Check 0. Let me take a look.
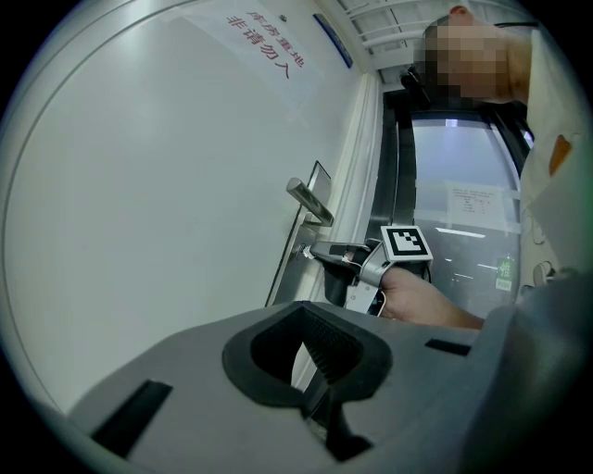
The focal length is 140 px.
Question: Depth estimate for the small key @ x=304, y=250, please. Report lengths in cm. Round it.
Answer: 29 centimeters

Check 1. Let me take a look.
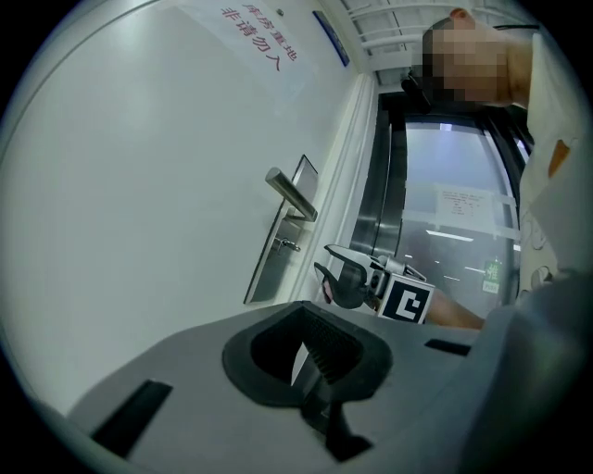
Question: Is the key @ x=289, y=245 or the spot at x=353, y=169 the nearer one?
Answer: the key @ x=289, y=245

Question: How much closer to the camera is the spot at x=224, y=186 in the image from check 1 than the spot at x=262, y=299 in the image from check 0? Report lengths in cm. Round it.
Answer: 7 centimeters

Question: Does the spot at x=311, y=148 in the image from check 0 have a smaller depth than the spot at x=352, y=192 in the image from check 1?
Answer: yes

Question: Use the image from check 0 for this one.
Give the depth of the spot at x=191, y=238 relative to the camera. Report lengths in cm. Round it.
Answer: 15 centimeters

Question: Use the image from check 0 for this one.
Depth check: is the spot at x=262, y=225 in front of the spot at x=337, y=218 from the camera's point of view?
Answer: yes

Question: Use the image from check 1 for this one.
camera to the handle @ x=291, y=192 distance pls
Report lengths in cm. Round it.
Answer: 19 centimeters

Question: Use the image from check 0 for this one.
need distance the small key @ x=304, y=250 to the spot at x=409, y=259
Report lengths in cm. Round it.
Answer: 19 centimeters

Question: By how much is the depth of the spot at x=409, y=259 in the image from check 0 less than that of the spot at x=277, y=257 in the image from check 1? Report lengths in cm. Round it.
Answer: 12 centimeters

